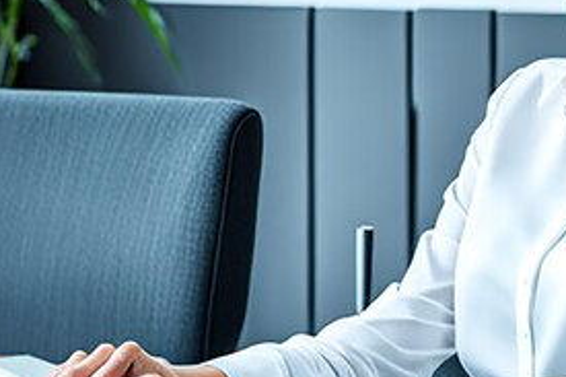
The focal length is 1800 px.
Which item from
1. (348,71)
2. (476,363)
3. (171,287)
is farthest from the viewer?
(348,71)

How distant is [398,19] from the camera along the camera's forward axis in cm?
418

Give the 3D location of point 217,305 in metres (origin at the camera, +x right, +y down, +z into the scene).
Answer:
(-0.09, 0.16, 2.45)

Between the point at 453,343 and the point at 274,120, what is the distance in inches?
94.9

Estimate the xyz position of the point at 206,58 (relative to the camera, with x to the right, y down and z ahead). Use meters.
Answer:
(-0.19, -0.32, 4.45)

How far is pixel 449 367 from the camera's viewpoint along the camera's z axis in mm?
2107

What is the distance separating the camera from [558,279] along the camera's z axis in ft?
6.08

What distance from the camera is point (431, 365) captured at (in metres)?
1.99

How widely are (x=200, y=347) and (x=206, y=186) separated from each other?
218 mm

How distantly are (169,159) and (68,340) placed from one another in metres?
0.30

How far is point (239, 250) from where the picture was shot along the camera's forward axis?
8.20 feet

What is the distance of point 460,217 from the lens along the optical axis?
2.02m

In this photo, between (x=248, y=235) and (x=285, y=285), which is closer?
(x=248, y=235)

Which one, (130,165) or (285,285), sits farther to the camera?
(285,285)

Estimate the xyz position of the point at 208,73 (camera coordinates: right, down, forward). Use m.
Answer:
(-0.18, -0.29, 4.45)

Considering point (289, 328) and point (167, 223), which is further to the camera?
point (289, 328)

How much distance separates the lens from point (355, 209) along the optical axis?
430 cm

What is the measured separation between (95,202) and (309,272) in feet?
6.27

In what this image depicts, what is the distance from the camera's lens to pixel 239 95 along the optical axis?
14.4 feet

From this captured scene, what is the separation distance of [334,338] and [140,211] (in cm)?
64

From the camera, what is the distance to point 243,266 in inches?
99.3

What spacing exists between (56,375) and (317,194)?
2698 mm

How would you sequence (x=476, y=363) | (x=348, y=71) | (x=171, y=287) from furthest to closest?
(x=348, y=71), (x=171, y=287), (x=476, y=363)
